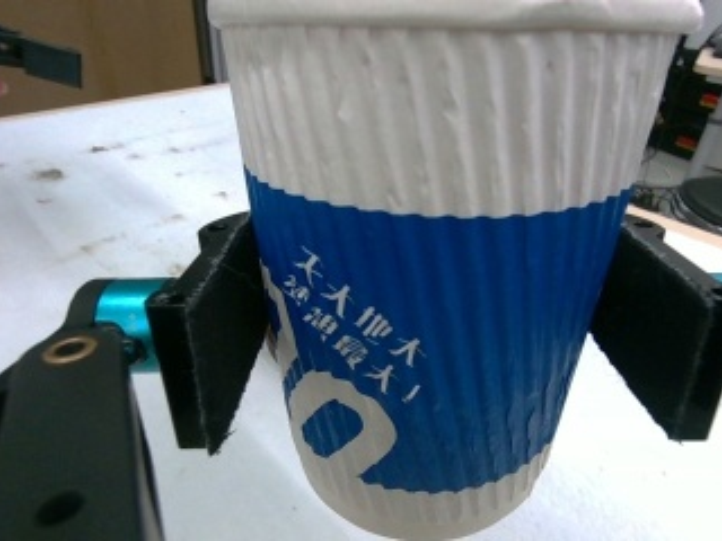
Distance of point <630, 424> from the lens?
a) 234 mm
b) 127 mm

a

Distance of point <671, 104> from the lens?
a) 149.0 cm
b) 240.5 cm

b

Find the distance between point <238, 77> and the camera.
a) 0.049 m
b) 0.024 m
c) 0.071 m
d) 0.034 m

c

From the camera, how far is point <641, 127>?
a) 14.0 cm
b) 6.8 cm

b

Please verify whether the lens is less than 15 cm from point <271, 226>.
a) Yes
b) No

a

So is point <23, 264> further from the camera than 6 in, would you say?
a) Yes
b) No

a

